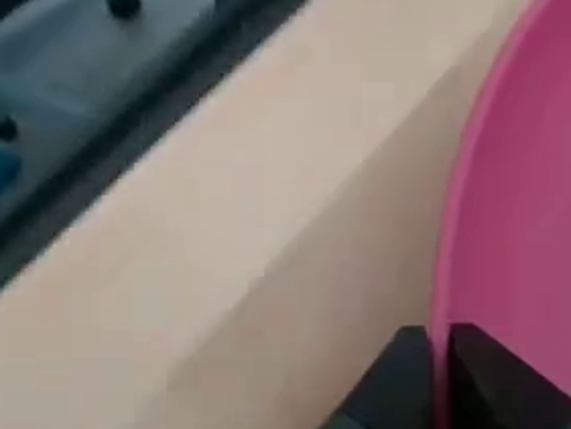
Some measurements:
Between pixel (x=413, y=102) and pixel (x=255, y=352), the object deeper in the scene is pixel (x=413, y=102).
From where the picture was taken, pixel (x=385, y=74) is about 0.18 metres away.
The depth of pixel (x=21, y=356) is 0.15 metres.
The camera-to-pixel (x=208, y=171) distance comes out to 0.17 metres.
